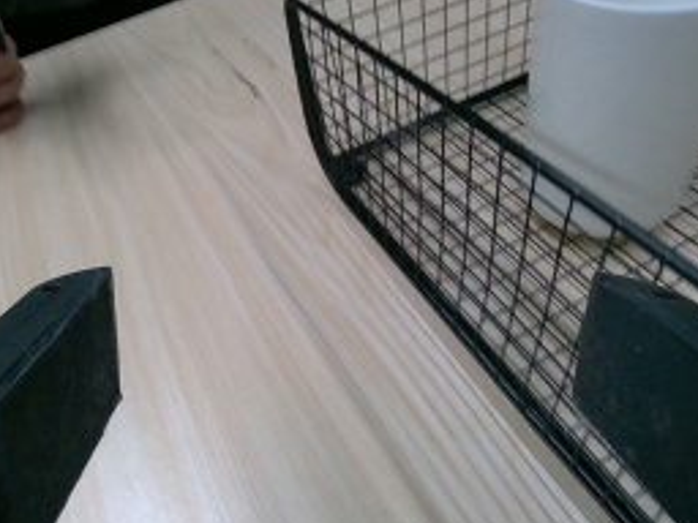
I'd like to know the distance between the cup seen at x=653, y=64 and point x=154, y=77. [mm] 341 millimetres
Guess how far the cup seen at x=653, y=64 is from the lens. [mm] 194 millimetres
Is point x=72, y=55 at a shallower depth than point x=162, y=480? no
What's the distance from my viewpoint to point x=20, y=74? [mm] 395 millimetres
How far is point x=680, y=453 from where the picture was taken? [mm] 79 millimetres
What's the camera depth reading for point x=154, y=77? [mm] 426 millimetres
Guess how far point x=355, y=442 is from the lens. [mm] 219 millimetres
